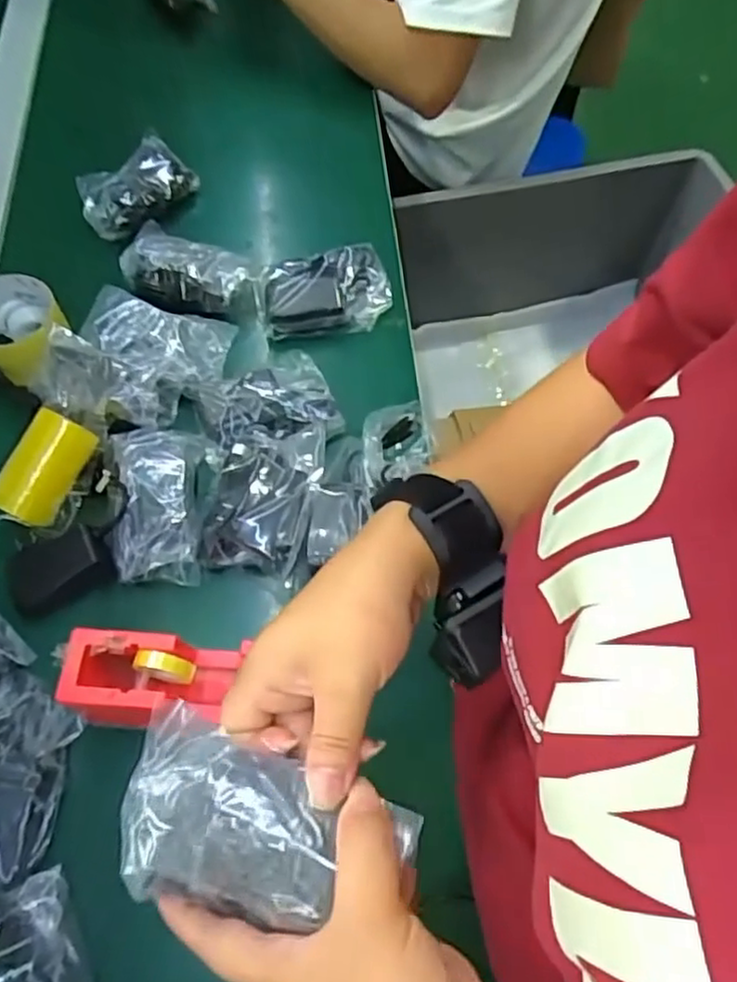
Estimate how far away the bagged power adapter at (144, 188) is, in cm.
73.3
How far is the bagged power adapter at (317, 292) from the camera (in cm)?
66.5
